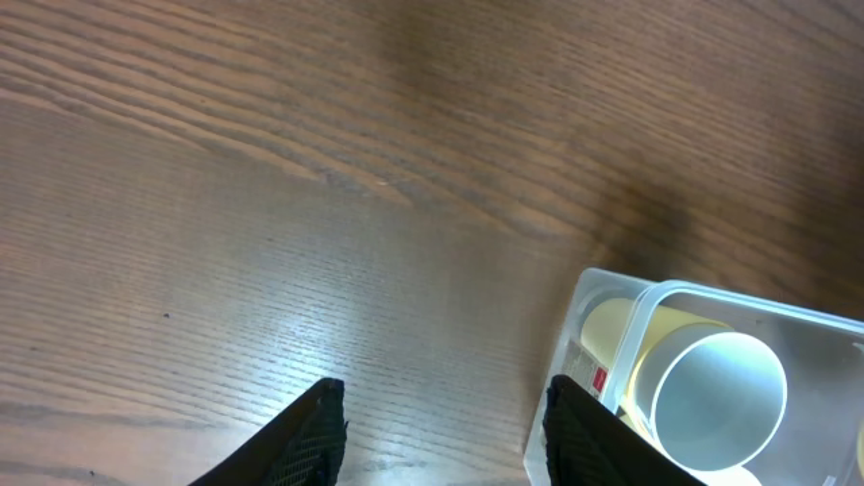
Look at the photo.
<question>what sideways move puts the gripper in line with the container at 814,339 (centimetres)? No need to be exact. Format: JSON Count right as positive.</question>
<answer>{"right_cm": 31}</answer>
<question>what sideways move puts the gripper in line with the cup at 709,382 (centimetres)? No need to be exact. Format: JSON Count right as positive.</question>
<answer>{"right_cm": 16}</answer>
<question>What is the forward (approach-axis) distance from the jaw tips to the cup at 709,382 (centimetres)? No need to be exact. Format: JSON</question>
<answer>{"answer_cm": 12}</answer>
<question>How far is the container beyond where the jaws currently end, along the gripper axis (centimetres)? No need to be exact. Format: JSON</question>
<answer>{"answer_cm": 21}</answer>
